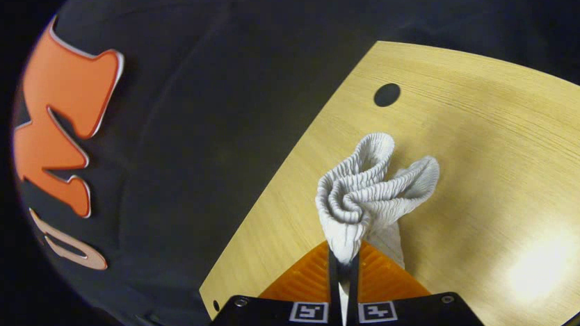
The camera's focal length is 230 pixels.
> Which is farther away in this picture, the table located at x=519, y=169 or the spot at x=202, y=28?
spot at x=202, y=28
> I'm wondering how far the spot at x=202, y=28 is from the table located at x=519, y=169. Report lengths in mm. Just the number.
448
> From the camera's point of view, is the spot at x=443, y=62 or the spot at x=276, y=302 farther away?
spot at x=443, y=62
